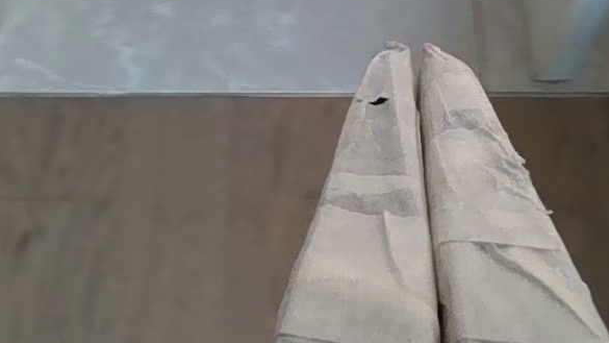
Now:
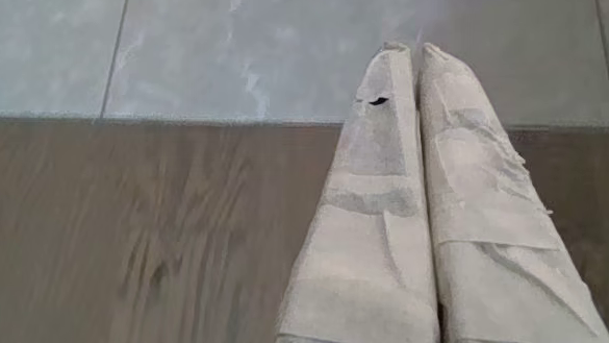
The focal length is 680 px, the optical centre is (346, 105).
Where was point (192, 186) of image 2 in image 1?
[60, 157]
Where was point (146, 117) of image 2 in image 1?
[20, 91]
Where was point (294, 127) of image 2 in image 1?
[164, 99]
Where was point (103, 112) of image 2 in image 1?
out of view
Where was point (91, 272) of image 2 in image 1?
out of view
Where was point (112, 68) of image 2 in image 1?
out of view
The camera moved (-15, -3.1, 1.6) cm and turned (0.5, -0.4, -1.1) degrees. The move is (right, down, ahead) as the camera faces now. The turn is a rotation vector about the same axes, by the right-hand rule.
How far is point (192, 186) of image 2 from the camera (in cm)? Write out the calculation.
Match in image 1: (60, 157)
Lens distortion: small
With the camera's turn undone = (60, 157) rotated by (-0.5, 0.4, 1.1) degrees = (64, 157)
Shift in x = 64 - 192 = -128 px
Pixels from centre = 64 - 346 = -282 px
Depth = (focal length · move right - pixels from centre · move ahead) / shift = (680 · (-15) - (-282) · 1.6) / (-128) = (-10200 - (-451.2)) / (-128) = -9748.8 / (-128) = 76.2 cm
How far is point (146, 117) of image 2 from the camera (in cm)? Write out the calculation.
Match in image 1: (20, 91)
Lens distortion: small
With the camera's turn undone = (20, 91) rotated by (-0.5, 0.4, 1.1) degrees = (26, 91)
Shift in x = 26 - 146 = -120 px
Pixels from centre = 26 - 346 = -320 px
Depth = (focal length · move right - pixels from centre · move ahead) / shift = (680 · (-15) - (-320) · 1.6) / (-120) = (-10200 - (-512)) / (-120) = -9688 / (-120) = 80.7 cm
